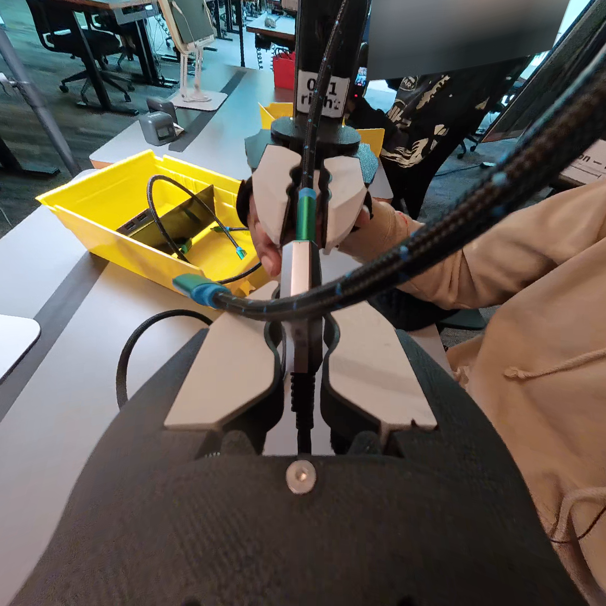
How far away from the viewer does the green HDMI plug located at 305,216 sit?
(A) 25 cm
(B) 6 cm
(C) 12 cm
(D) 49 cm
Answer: (C) 12 cm
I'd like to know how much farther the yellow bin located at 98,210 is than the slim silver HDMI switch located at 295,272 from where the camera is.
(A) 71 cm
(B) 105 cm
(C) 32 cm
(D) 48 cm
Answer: (C) 32 cm
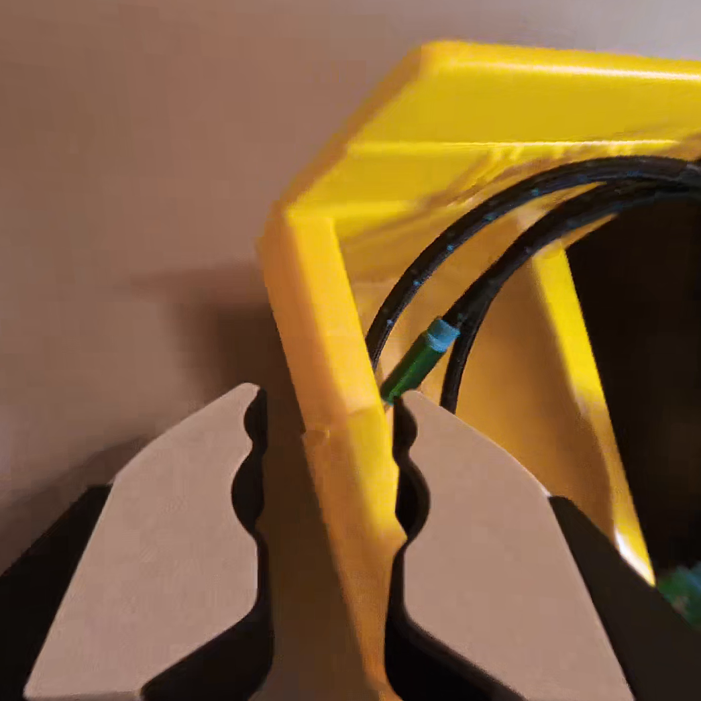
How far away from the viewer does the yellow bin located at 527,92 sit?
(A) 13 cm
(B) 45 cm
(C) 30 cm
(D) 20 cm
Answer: (A) 13 cm
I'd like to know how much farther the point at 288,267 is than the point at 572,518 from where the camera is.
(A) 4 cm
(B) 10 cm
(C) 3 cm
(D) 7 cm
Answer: (D) 7 cm
